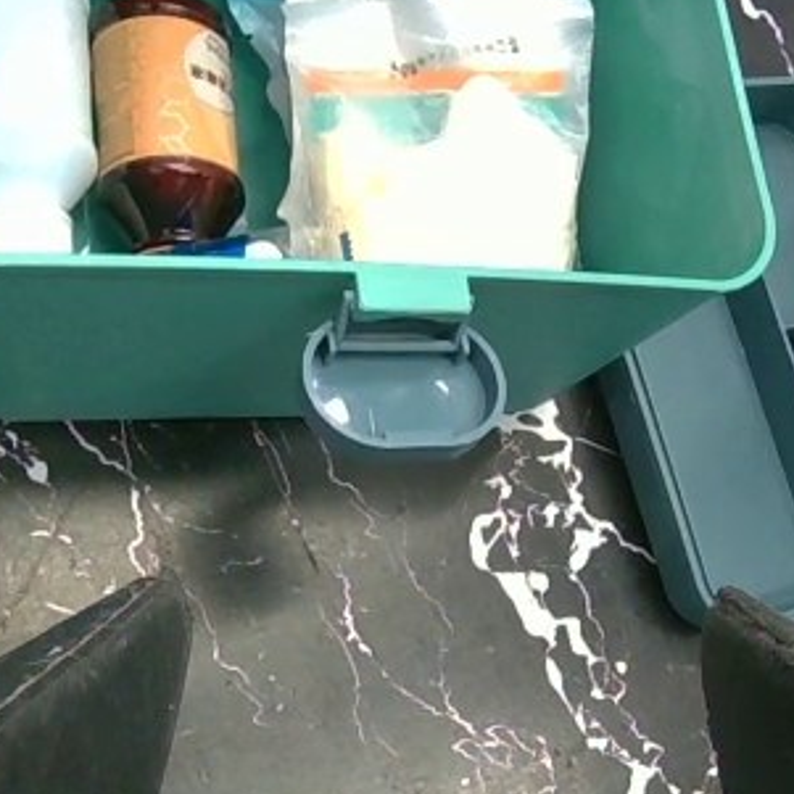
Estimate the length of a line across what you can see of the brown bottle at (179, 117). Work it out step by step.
Real span ≈ 4.0 cm
Endpoints: (97, 122), (232, 115)
Span in pixels = sqrt((232 - 97)^2 + (122 - 115)^2) = 135 px
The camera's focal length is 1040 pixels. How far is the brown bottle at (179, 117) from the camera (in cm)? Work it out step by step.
Depth = focal length * real span / span in pixels = 1040 * 4.0 / 135 = 30.8 cm
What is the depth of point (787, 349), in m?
0.404
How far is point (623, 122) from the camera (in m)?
0.332
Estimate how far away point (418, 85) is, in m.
0.306
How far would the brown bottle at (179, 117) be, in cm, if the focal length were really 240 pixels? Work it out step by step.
Depth = focal length * real span / span in pixels = 240 * 4.0 / 135 = 7.1 cm
